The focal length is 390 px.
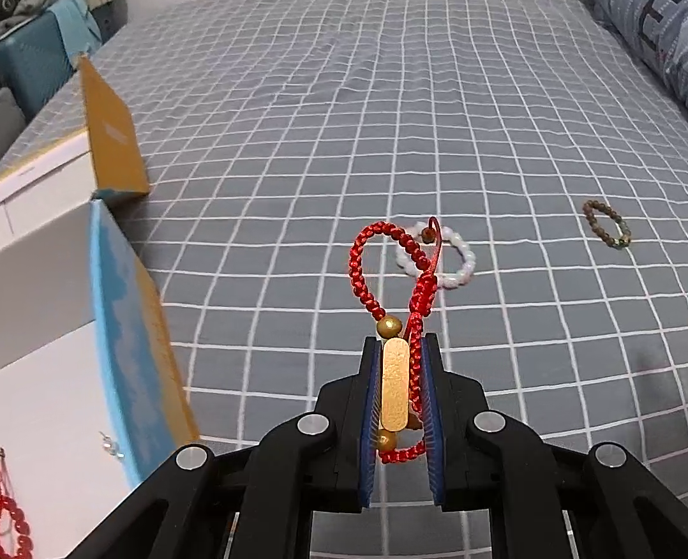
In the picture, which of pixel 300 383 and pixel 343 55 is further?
pixel 343 55

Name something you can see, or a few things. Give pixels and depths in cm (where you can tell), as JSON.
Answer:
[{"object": "red braided cord bracelet", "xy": [394, 298]}, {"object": "brown bead bracelet", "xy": [607, 224]}, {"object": "checked bedsheet", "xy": [337, 106], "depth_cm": 53.5}, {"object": "open white box", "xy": [50, 386]}, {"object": "pale bead bracelet", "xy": [442, 258]}]

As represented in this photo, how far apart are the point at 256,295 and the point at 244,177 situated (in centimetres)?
17.6

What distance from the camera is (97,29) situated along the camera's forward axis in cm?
87.0

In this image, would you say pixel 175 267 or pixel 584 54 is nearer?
pixel 175 267

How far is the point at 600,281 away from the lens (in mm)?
299

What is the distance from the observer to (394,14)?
29.64 inches

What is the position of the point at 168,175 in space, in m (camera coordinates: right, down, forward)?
(-0.233, -0.131, 0.465)

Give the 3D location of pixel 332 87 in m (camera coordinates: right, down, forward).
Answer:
(-0.025, -0.306, 0.576)

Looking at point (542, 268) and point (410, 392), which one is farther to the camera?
point (542, 268)

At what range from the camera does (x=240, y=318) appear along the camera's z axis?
0.316m

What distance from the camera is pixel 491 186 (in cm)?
39.4

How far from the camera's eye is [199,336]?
0.309 metres

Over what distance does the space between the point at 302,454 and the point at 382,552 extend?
189mm

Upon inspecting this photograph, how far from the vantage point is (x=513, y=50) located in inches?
25.30

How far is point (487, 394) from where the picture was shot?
256mm

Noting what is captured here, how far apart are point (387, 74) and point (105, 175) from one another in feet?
1.622

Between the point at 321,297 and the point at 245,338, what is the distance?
71mm
